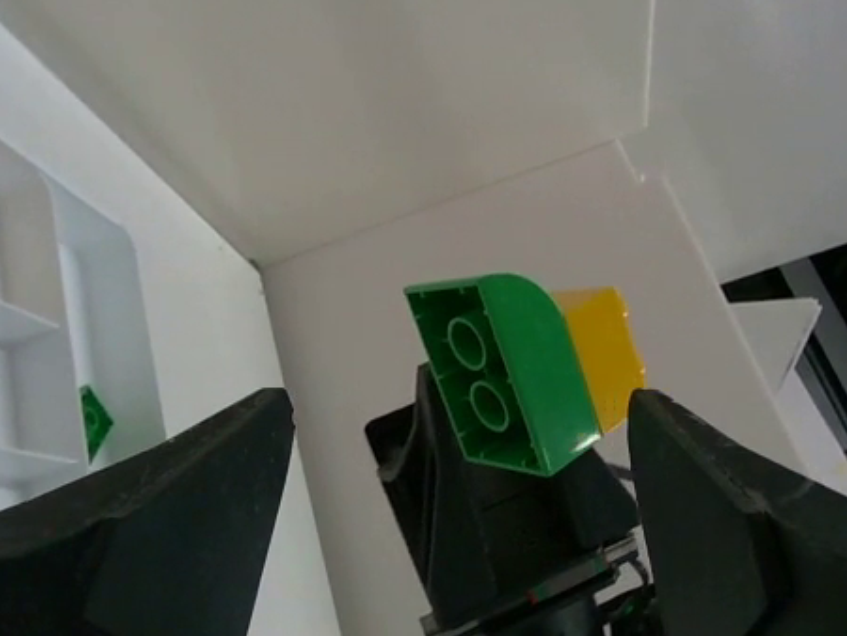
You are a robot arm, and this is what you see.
Relative to the gripper, how far over to the left or right is the tray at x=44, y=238, in cm? Number only. Count right as positive.
Answer: -25.9
Say whether the arm needs to shift left or right to align with the yellow brick at x=605, y=354.
Answer: right
Distance from the end of the fingers to the green brick at x=503, y=375, please. [cm] Number only.
Answer: 1.7
